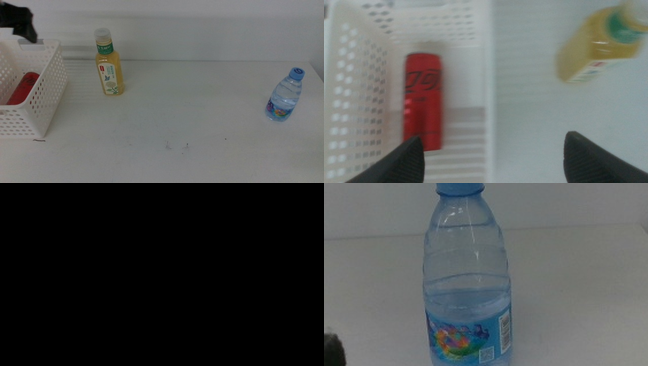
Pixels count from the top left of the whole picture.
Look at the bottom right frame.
Of the spot at [612, 287] and the spot at [498, 236], nearest the camera position is the spot at [498, 236].
The spot at [557, 362] has a depth from the camera of 43.5 cm.
How much farther the spot at [335, 191] is than the spot at [459, 280] from the camera: 27.2 cm.
